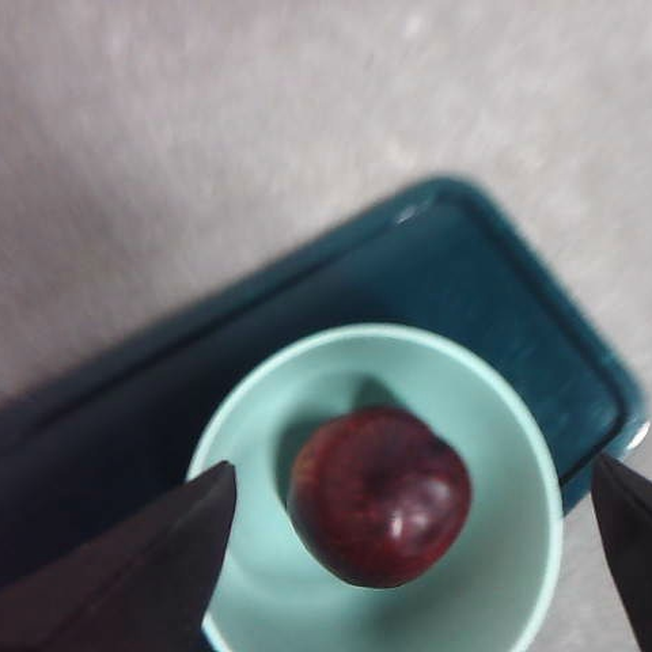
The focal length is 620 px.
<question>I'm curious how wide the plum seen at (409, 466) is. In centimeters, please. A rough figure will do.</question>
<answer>6</answer>
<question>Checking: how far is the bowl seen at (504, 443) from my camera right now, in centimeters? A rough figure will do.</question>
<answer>23</answer>
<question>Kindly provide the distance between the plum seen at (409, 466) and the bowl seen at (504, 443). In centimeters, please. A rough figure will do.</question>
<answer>4</answer>
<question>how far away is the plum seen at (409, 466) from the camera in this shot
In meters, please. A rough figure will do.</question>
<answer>0.20</answer>
